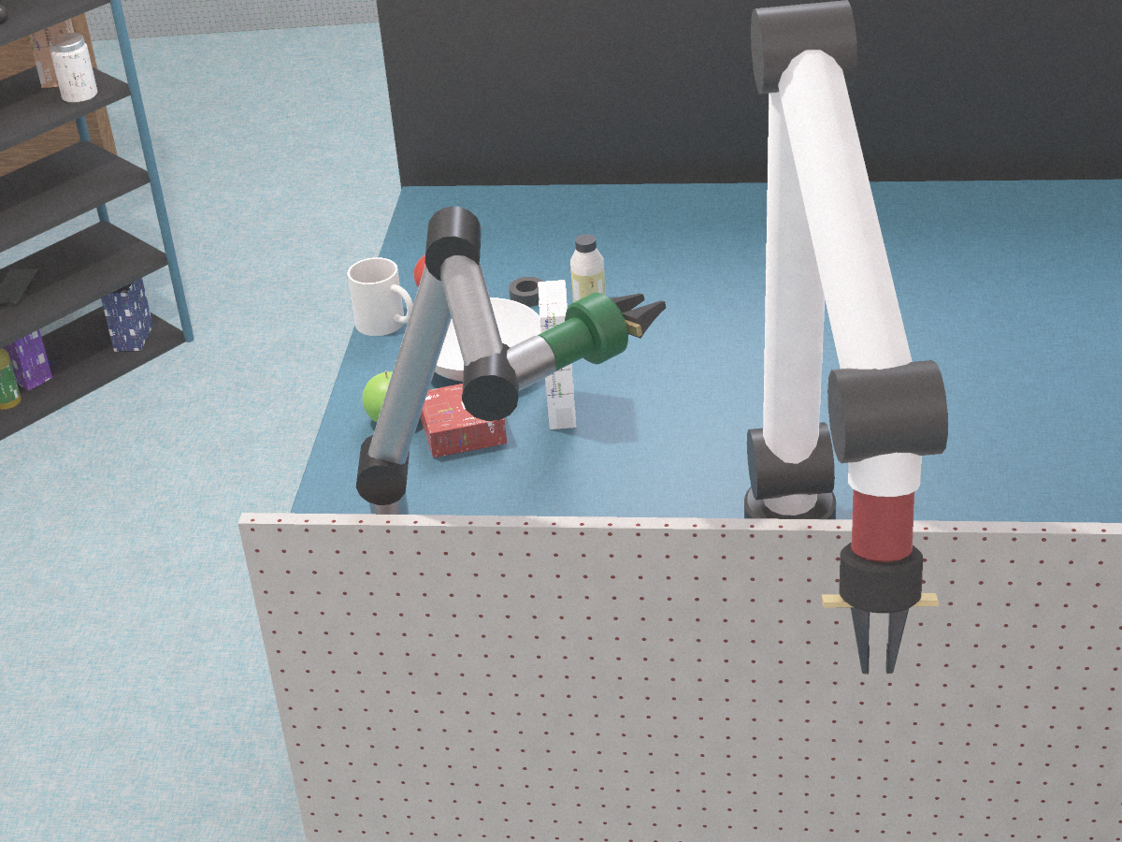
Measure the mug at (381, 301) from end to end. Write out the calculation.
Real size ≈ 11.2 cm
Opposite edges: (374, 258), (387, 333)
Size in the image = √((387 − 374)² + (333 − 258)²) = 76 px
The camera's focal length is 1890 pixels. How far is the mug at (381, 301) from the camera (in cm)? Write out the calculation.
Depth = focal length × real size ÷ size in the image = 1890 × 11.2 ÷ 76 = 278.5 cm
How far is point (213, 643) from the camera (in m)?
3.502
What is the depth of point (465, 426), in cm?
247.4
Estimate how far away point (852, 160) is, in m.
1.803
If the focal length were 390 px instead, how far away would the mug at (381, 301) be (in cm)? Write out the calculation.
Depth = focal length × real size ÷ size in the image = 390 × 11.2 ÷ 76 = 57.5 cm
